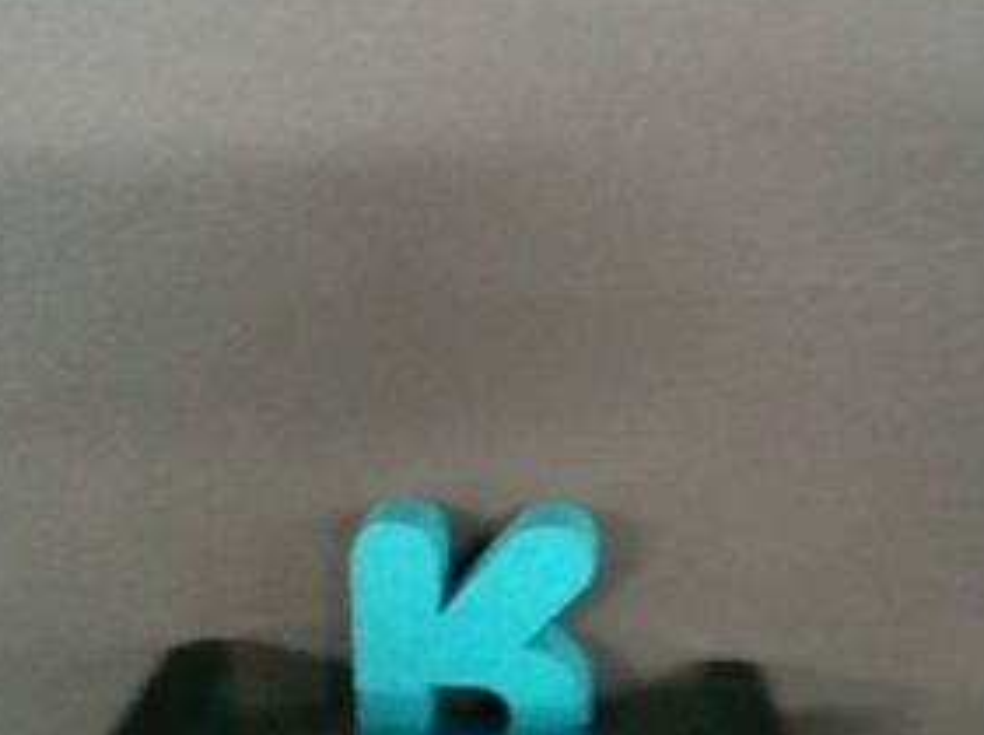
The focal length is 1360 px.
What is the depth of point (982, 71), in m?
0.134
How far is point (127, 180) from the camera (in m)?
0.142
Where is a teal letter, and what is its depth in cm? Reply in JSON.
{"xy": [492, 638], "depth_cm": 14.2}
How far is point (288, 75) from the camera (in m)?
0.138
